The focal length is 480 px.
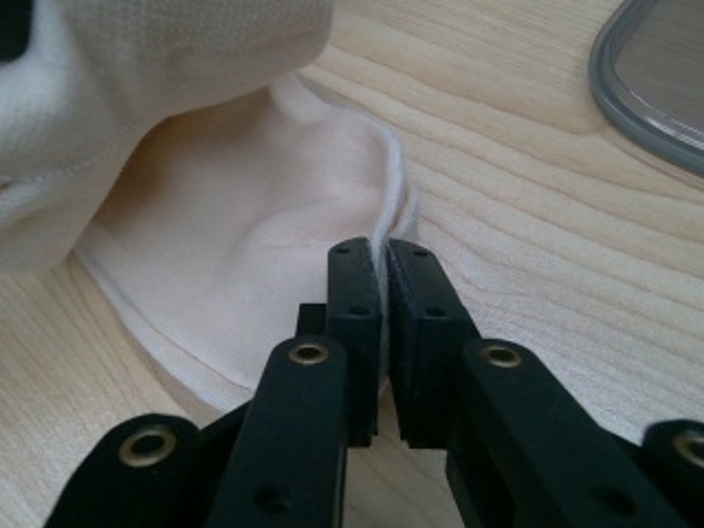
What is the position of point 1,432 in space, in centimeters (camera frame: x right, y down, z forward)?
(-8.2, 4.0, 10.9)

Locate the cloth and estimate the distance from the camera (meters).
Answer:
[236,199], 0.127 meters

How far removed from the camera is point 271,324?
0.334 feet

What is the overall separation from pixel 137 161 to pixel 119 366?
0.060 metres

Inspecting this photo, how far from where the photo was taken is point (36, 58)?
2.97 inches

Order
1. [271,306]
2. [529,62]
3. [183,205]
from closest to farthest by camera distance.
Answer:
[271,306] < [183,205] < [529,62]

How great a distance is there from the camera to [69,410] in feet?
0.363

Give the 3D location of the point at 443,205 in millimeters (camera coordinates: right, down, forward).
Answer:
(25, -16, 134)

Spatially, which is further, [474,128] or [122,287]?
[474,128]

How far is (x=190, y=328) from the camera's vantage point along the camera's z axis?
107mm

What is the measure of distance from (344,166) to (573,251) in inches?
2.48

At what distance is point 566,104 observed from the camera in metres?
0.150

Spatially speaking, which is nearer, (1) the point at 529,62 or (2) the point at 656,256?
(2) the point at 656,256

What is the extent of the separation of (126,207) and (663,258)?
0.467 feet

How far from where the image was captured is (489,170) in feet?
0.455

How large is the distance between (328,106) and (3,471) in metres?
0.125

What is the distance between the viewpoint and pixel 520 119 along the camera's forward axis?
0.148 meters

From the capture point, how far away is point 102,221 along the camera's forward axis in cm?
12.9
